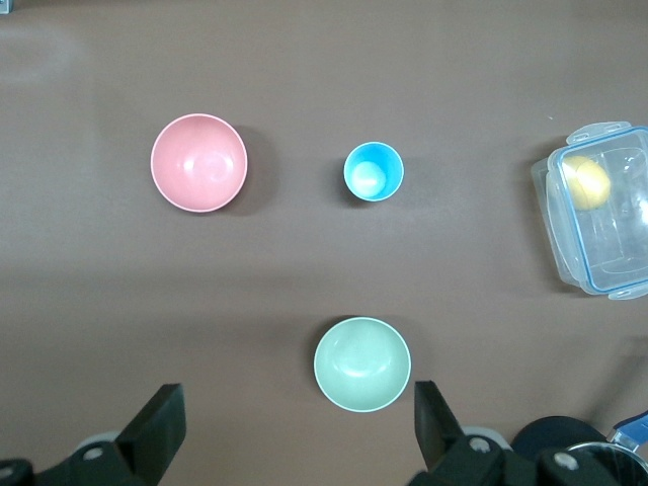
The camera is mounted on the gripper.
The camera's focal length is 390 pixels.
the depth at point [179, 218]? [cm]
around 59.4cm
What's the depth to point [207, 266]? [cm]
around 59.6cm
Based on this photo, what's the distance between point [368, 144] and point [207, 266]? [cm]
around 29.9cm
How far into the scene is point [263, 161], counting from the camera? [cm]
around 58.8cm
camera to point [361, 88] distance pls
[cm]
around 58.0cm
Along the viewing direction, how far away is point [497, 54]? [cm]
around 57.3cm
